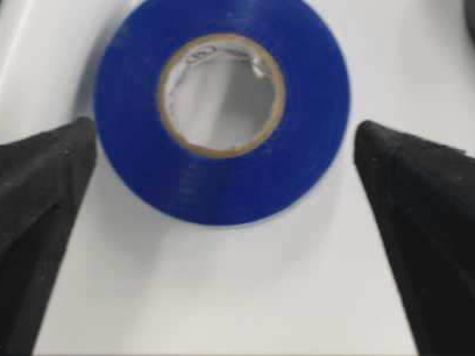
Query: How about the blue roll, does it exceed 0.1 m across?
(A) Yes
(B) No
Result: B
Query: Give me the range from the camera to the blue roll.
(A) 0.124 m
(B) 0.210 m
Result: B
